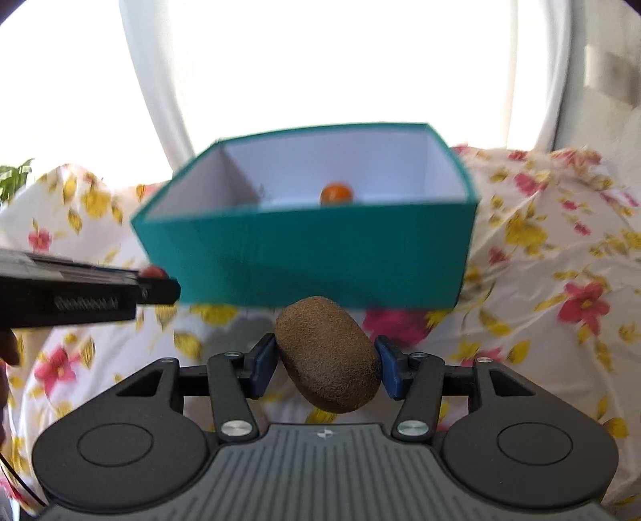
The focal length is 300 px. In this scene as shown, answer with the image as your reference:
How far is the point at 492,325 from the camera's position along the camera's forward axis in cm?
22.9

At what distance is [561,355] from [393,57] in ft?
1.60

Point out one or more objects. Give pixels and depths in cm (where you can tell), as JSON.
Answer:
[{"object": "brown kiwi", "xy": [329, 353], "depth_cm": 11.4}, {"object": "plant", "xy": [15, 179]}, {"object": "box", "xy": [321, 257], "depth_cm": 22.3}]

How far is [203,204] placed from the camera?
1.153 ft

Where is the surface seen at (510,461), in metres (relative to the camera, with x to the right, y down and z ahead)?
(0.036, 0.037, 0.040)

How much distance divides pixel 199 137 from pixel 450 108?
46.4cm

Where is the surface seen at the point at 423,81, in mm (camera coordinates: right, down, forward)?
(172, -329, 426)

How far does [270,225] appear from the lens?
0.680 feet

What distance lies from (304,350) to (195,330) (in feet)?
0.64

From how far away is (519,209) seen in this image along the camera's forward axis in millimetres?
339

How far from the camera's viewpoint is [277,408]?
199mm

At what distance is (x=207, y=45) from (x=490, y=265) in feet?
1.68

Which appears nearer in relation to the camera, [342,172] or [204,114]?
[342,172]

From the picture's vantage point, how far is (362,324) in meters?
0.25

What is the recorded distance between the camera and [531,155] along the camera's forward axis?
0.47 m

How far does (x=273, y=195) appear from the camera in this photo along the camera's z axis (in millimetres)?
428

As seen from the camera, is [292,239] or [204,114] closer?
[292,239]

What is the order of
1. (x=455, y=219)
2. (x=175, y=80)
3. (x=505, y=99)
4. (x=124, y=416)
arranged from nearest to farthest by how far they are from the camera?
(x=124, y=416) → (x=455, y=219) → (x=175, y=80) → (x=505, y=99)
